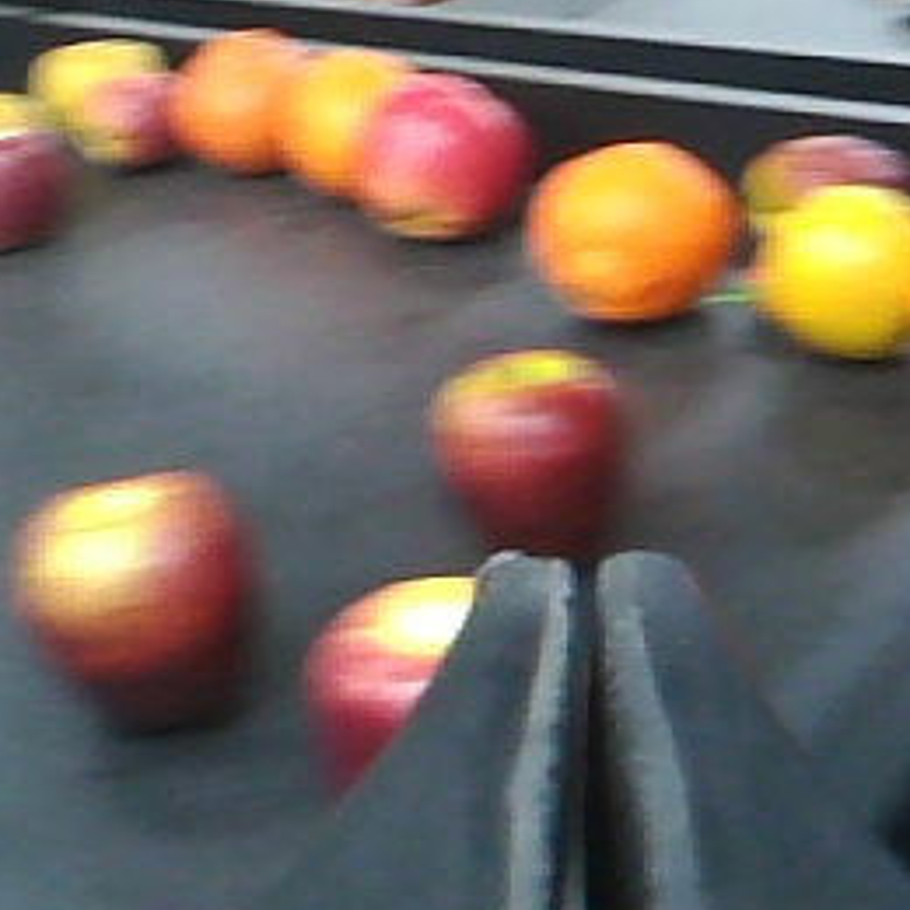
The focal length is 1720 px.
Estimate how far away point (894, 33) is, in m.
1.37
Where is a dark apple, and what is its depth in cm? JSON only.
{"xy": [134, 568], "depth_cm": 55.2}
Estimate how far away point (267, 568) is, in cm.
67.9
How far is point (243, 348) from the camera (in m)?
0.89
